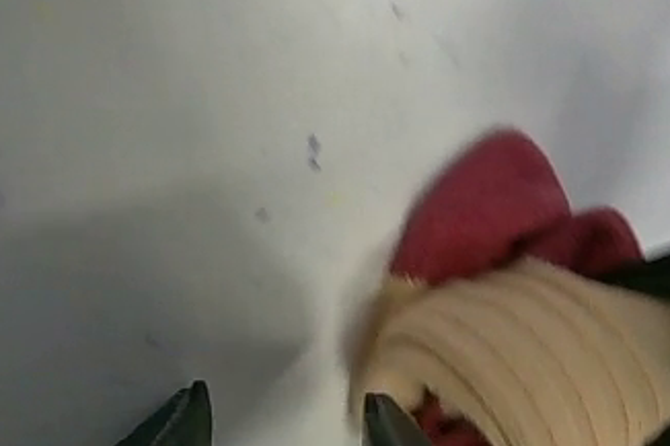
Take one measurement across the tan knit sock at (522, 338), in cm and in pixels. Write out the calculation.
Physical span ≈ 5.3 cm
Edges: (443, 286), (661, 428)
Span in the image = √((661 - 443)² + (428 - 286)²) = 260 px
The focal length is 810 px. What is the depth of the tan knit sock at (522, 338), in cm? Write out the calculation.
Distance from the camera = focal length × physical span / span in the image = 810 × 5.3 / 260 = 16.5 cm
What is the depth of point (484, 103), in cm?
18.9
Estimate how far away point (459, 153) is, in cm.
18.7
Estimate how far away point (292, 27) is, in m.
0.14
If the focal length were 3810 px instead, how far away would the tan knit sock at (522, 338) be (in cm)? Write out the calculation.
Distance from the camera = focal length × physical span / span in the image = 3810 × 5.3 / 260 = 77.7 cm
